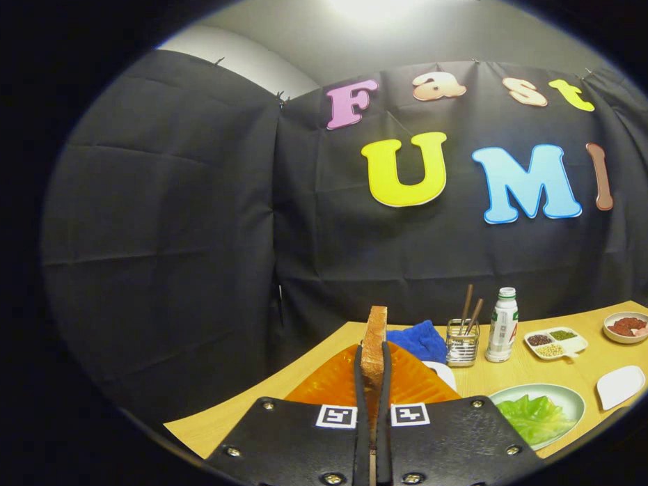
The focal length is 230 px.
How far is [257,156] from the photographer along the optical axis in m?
0.988

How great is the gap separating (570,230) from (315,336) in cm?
112.1

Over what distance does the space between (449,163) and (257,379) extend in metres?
1.286

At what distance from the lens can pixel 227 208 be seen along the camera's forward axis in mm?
878

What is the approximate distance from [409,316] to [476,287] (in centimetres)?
26.0

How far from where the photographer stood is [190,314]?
695 millimetres

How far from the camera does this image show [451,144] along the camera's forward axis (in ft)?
2.093

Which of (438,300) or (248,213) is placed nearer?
(438,300)

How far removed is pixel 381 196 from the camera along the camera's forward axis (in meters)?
0.780

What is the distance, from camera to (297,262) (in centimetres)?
98.7

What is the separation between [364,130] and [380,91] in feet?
0.894

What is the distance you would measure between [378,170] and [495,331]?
0.708 m

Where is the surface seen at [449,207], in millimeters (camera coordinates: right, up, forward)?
(398, 137, 646)

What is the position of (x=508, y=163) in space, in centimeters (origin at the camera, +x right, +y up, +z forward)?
(57.4, 31.9, 51.8)

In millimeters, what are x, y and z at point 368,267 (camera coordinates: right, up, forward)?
(159, -102, 805)

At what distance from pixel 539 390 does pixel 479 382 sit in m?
0.144

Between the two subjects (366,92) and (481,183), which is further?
(366,92)

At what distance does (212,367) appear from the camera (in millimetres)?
700

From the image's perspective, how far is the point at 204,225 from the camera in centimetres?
79.4

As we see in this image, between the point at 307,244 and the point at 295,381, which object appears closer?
the point at 295,381

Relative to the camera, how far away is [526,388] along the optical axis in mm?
188
